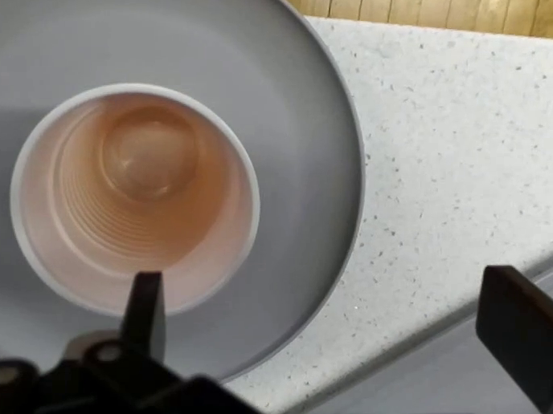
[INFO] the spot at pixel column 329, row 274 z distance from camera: 36.0 centimeters
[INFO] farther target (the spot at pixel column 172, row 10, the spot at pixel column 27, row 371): the spot at pixel column 172, row 10
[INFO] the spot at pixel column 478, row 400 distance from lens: 41.0 centimeters
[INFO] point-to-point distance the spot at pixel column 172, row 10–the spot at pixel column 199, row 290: 17.0 centimeters
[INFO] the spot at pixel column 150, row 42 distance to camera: 32.2 centimeters
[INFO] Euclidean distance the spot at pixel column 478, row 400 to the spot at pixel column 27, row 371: 37.0 centimeters
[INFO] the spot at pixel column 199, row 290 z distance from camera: 22.5 centimeters
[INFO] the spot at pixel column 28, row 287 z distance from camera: 33.8 centimeters
